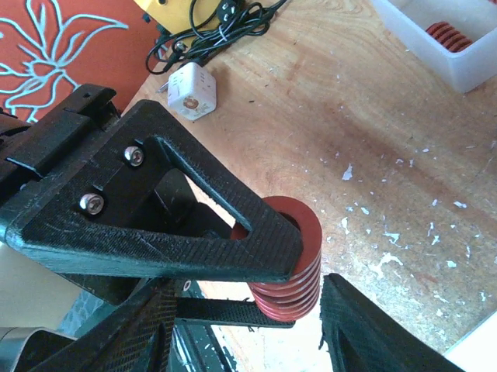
Checking alignment with the white plug adapter: does the arm go left or right?
Answer:
left
How far must I push the gripper forward so the fingertips line up with the white plug adapter in m? Number only.
Answer:
0.369
